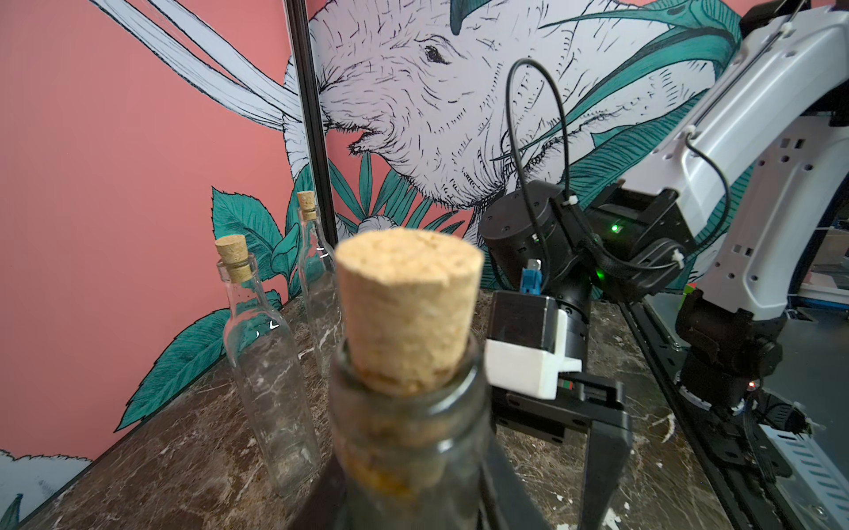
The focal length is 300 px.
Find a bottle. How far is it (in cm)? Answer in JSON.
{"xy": [261, 346], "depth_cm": 26.6}
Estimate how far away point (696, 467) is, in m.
0.341
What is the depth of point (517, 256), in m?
0.215
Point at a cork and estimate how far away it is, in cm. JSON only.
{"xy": [231, 245], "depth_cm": 24.4}
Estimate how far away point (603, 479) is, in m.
0.159
